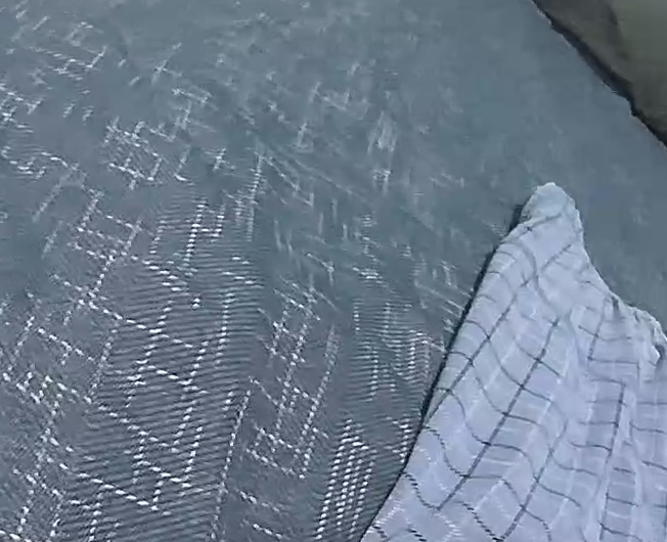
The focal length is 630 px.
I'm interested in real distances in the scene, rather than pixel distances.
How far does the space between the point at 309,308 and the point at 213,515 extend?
60mm

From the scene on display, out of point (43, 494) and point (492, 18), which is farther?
point (492, 18)

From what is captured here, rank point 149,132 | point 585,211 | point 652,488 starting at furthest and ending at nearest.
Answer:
point 585,211, point 652,488, point 149,132

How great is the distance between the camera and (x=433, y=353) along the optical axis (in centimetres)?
17.5

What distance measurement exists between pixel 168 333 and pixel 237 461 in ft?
0.094

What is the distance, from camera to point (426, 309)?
18.5cm

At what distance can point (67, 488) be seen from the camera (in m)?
0.092

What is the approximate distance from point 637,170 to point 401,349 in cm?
49.4

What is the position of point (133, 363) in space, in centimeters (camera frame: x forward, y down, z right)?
(11.4, 1.6, -3.7)

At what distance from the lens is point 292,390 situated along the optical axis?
0.442 ft

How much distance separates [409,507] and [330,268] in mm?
65

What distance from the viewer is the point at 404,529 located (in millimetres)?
130

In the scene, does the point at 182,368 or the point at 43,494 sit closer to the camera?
the point at 43,494

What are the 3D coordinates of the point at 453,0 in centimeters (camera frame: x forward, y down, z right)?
(46.7, -21.9, 9.3)

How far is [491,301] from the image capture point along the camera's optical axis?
202mm

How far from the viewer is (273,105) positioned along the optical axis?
0.653 ft

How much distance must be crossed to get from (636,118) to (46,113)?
2.590ft

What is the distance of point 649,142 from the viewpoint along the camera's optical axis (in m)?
0.715

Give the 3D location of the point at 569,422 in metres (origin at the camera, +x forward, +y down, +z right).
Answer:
(0.187, 0.046, 0.075)

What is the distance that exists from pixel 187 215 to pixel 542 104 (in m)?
0.374

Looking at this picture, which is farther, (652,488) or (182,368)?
(652,488)

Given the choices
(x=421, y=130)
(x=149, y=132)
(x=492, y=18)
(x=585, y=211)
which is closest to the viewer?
(x=149, y=132)

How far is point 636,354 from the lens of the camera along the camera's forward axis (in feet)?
0.790
